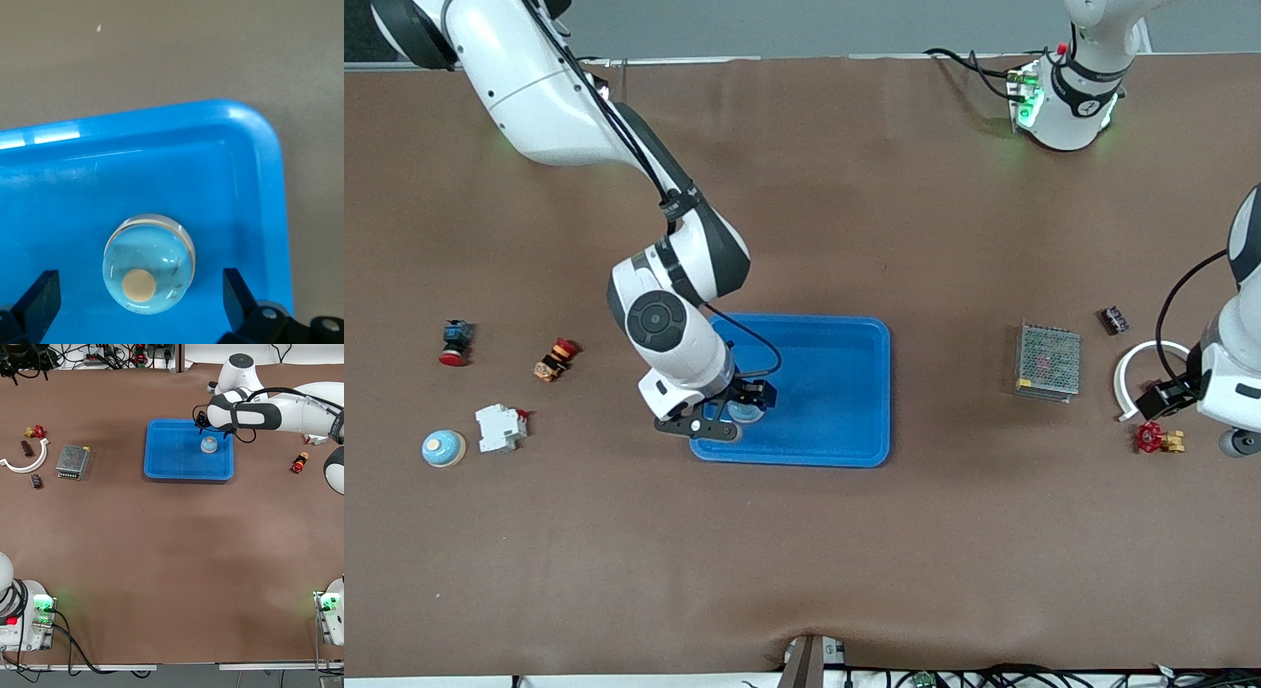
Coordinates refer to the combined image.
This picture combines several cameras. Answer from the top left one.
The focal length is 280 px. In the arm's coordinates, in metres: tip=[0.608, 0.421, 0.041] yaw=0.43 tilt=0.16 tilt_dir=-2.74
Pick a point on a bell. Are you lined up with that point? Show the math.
Bell: at (148, 263)
Spot straight below the gripper: (141, 274)
Gap right in the image ≈ 0.003 m
Gap up in the image ≈ 0.005 m
Image right, in the arm's axes = (cos(yaw), sin(yaw)) = (cos(0.43), sin(0.43)) = (0.909, 0.417)
Image up, in the arm's axes = (-sin(yaw), cos(yaw)) = (-0.417, 0.909)
Move = gap right × image right + gap up × image up = 0.003 × (0.909, 0.417) + 0.005 × (-0.417, 0.909) = (0.001, 0.006) m
Goal = tip + move = (0.608, 0.421) + (0.001, 0.006) = (0.609, 0.427) m
Distance to move = √(0.001² + 0.006²) = 0.006 m
Lined up (within 0.02 m)? 0.006 < 0.02, so yes
